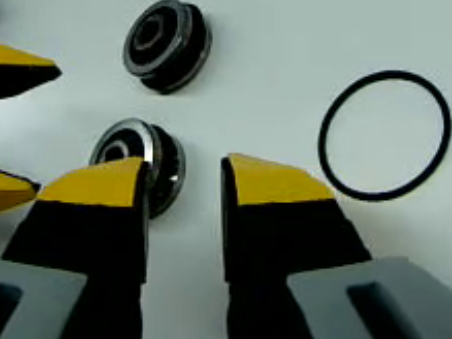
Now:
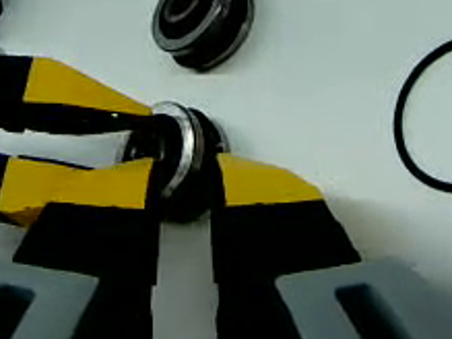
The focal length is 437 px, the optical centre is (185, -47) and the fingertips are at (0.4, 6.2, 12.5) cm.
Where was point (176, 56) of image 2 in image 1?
[142, 79]
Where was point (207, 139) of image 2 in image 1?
[166, 151]
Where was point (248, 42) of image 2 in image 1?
[206, 68]
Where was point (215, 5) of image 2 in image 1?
[177, 36]
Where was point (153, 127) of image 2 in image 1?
[119, 138]
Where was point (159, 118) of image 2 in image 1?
[125, 132]
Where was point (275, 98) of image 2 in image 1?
[226, 116]
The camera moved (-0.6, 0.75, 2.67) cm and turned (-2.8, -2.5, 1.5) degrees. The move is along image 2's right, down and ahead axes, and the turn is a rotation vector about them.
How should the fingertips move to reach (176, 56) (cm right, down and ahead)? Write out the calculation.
In image 1: (142, 79)
Lens distortion: too large to triangulate
Depth ~ 17.5 cm
Right of the camera = (x - centre x) * depth / focal length = (176 - 185) * 17.5 / 437 = -0.4 cm
Down from the camera = (y - centre y) * depth / focal length = (56 - (-47)) * 17.5 / 437 = 4.1 cm
Offset = (right, down, depth) - fingertips = (-0.4, 4.1, 17.5) - (0.4, 6.2, 12.5) = (-0.8, -2.1, 5.0) cm
Between the fingers? no
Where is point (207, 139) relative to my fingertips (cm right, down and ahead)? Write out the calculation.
In image 1: (166, 151)
Lens distortion: too large to triangulate
Depth ~ 13.7 cm
Right of the camera ~ 0.7 cm
Down from the camera ~ 6.2 cm
Offset = (right, down, depth) - fingertips = (0.7, 6.2, 13.7) - (0.4, 6.2, 12.5) = (0.3, 0.0, 1.2) cm
Between the fingers? maybe
